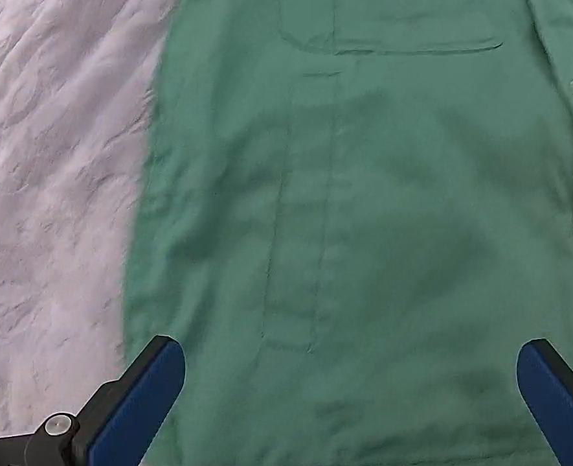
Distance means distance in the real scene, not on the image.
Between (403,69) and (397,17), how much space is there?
0.128 feet

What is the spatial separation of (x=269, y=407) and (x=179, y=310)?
0.058 meters

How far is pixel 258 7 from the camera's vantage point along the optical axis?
0.211 metres

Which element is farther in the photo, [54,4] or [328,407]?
[54,4]

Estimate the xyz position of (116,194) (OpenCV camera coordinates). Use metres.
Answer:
(-0.097, -0.021, 0.213)

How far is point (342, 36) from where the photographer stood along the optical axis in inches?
7.97

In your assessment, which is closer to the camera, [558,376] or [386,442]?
[558,376]

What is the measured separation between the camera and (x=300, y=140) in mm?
189

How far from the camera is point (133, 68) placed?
0.740ft

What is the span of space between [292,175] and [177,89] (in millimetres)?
84

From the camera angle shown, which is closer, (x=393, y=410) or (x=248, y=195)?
(x=393, y=410)

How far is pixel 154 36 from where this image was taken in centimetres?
22.7

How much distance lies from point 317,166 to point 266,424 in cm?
11.6

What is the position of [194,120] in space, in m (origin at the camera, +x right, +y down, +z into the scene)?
(-0.048, -0.056, 0.195)

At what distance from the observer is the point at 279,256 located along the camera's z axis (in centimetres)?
17.8

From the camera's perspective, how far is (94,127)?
0.734ft

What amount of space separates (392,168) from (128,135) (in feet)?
0.491

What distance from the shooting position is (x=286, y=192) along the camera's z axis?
0.184 meters

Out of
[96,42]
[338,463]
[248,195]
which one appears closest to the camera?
[338,463]

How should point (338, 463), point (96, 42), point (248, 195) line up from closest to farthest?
point (338, 463)
point (248, 195)
point (96, 42)

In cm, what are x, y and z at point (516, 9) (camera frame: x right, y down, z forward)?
(14.0, -14.1, 19.3)

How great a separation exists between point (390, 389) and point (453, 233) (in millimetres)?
73

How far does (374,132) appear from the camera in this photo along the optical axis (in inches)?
7.08
